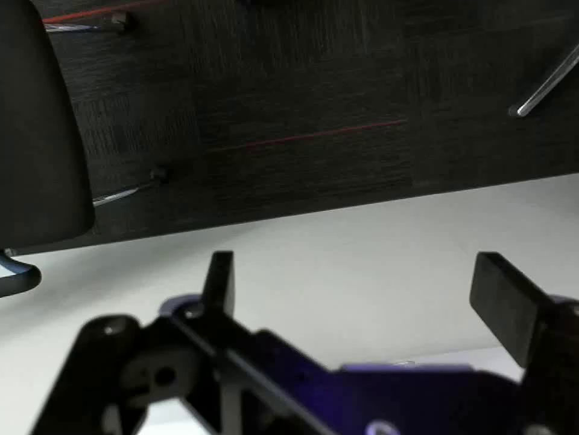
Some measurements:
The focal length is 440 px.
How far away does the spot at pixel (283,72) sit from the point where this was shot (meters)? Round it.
It's about 1.3 m away.
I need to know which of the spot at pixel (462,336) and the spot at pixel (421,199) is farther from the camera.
Looks like the spot at pixel (421,199).
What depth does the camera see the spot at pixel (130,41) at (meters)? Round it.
About 1.2 m.
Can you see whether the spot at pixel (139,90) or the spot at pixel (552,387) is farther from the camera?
The spot at pixel (139,90) lies farther out.
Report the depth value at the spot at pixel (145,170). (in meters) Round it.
Close to 1.3 m.
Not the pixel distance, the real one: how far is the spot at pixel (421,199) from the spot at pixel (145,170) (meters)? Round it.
approx 0.8 m
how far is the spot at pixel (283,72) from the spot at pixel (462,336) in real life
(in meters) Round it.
Around 0.9 m.
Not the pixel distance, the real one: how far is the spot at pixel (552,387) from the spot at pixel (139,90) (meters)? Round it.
My estimate is 1.4 m.
